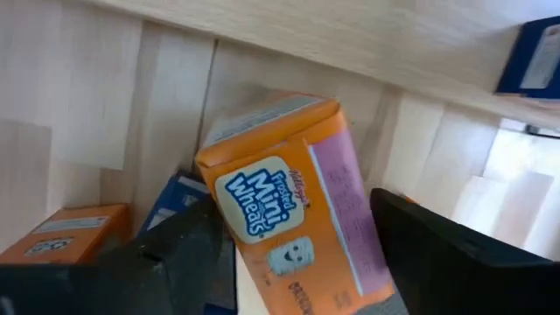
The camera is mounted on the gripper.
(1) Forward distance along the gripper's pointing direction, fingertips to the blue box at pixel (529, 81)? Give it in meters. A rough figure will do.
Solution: 0.06m.
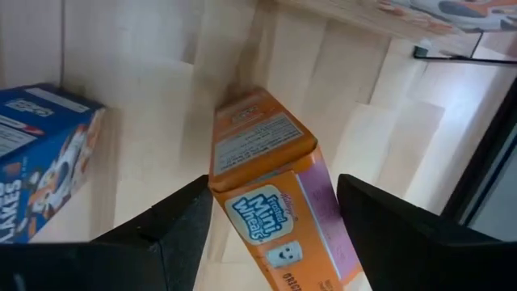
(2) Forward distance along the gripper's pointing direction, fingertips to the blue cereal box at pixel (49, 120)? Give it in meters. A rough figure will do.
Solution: 0.04m.
